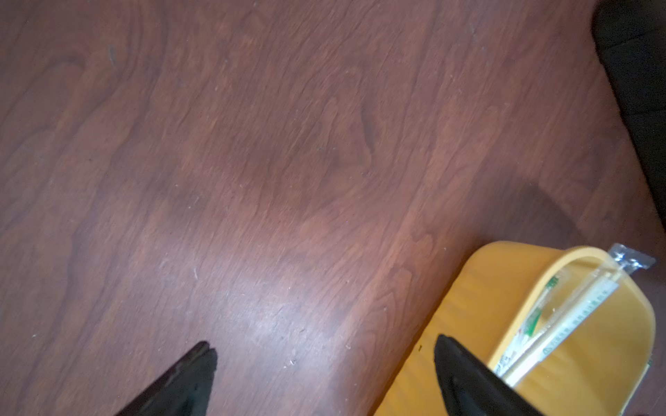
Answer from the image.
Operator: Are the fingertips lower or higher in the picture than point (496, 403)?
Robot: higher
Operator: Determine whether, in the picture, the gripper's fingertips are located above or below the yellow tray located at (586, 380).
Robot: above
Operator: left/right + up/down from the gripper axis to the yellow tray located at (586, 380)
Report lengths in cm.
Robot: right 22.8; down 13.1
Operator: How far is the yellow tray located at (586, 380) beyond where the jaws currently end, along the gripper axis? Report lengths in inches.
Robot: 2.3
